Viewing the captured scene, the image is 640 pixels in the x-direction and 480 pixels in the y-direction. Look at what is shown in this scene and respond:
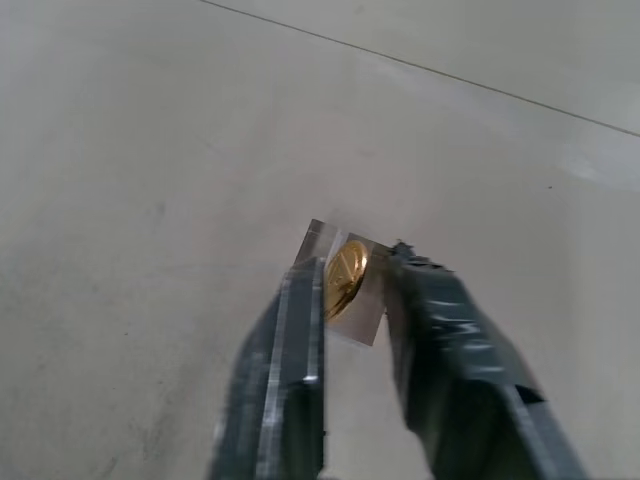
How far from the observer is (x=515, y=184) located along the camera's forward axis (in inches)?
5.82

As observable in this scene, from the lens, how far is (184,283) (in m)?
0.126

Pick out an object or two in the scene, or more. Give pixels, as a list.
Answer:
- small clear block (371, 311)

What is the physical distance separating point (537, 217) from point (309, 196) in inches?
3.30

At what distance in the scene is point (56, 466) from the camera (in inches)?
4.14

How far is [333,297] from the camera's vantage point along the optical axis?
0.101 meters

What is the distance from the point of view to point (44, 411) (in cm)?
11.0

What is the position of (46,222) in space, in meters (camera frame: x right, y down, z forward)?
(-0.090, -0.004, 0.130)

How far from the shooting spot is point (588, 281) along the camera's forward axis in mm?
134

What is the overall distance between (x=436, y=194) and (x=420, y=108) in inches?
1.56

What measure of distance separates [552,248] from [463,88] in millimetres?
75

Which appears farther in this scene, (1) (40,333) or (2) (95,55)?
(2) (95,55)

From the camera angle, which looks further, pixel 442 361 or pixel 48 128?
pixel 48 128

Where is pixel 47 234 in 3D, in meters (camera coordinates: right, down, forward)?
(-0.089, 0.000, 0.128)

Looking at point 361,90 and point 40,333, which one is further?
point 361,90

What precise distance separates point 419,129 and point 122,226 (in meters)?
0.115

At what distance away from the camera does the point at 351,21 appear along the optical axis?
173 mm

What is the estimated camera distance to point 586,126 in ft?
0.532
